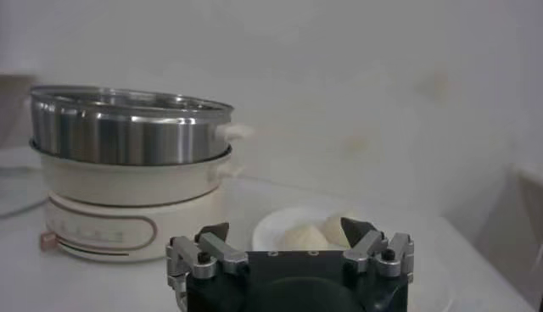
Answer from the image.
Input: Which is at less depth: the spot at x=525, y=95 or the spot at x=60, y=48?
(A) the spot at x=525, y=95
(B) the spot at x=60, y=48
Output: (A) the spot at x=525, y=95
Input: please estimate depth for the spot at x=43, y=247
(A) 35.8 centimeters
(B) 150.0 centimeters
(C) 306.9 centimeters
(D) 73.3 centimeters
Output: (A) 35.8 centimeters
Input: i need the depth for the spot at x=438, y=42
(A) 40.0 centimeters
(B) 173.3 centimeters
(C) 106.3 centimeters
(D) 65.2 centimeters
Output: (D) 65.2 centimeters
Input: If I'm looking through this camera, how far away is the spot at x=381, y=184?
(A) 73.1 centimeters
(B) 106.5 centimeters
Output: (A) 73.1 centimeters
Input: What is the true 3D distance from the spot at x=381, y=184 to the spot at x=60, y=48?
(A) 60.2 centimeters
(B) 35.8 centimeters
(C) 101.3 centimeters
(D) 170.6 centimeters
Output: (C) 101.3 centimeters
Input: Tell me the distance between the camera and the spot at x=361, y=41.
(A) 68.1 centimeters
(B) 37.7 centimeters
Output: (A) 68.1 centimeters
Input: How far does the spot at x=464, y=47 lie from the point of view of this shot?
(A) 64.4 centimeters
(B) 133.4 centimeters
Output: (A) 64.4 centimeters
